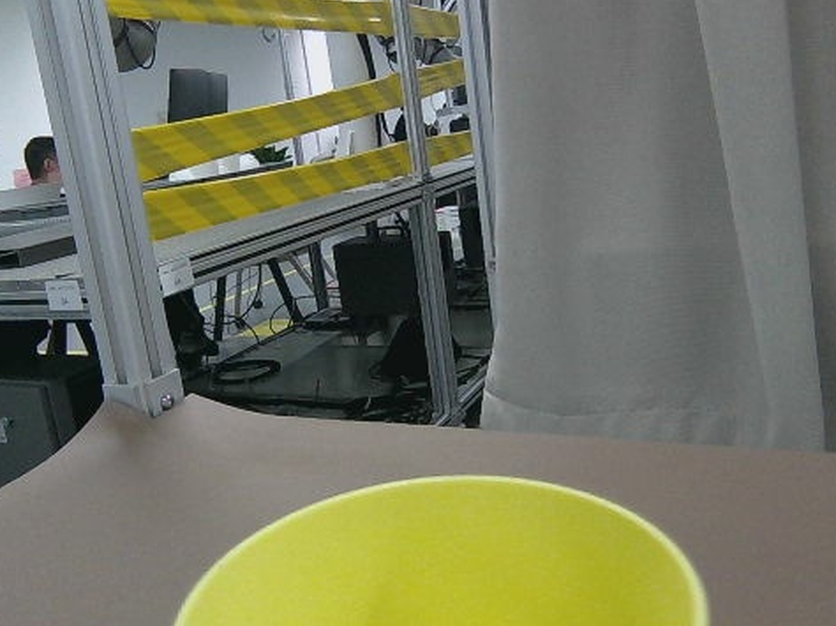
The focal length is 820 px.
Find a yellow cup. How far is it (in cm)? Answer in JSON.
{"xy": [429, 588], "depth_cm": 16.0}
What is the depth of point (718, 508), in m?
0.309
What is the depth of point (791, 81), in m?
0.764
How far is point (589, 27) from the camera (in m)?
0.906
